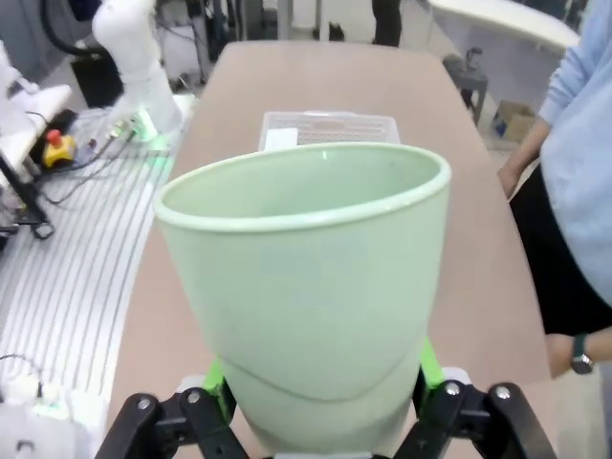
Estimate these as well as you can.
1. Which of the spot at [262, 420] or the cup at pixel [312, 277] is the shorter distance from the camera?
cup at pixel [312, 277]
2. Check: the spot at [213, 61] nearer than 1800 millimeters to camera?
no
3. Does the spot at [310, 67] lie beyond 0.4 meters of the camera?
yes
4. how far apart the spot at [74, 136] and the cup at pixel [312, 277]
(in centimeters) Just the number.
105.4
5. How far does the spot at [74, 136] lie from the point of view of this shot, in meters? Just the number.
0.815
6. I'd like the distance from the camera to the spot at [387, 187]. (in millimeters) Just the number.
116
